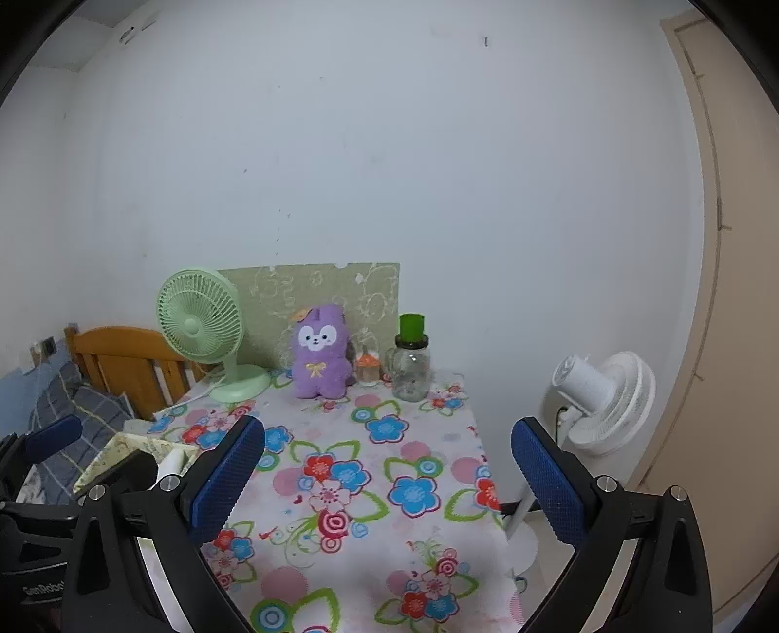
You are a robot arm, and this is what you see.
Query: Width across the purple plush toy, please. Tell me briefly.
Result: The purple plush toy: about 5.0 in.
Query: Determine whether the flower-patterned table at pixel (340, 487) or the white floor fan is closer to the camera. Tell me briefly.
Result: The flower-patterned table, I think.
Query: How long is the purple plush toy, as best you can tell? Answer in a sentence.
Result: It's 8.9 in long.
